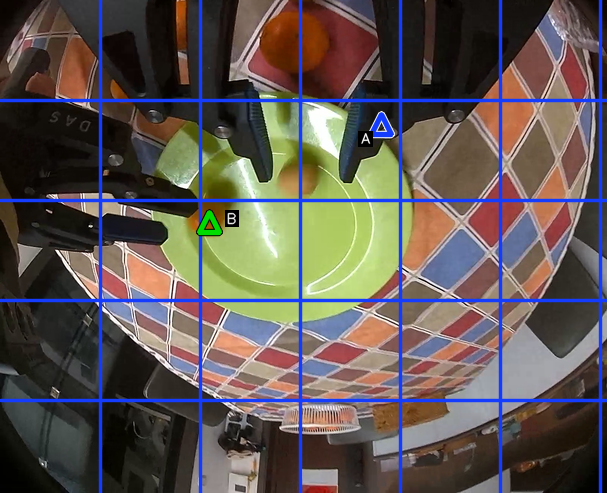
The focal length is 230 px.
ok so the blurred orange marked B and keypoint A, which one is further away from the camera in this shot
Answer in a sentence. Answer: My answer is the blurred orange marked B.
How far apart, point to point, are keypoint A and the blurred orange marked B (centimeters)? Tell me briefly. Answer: About 14.1 centimetres.
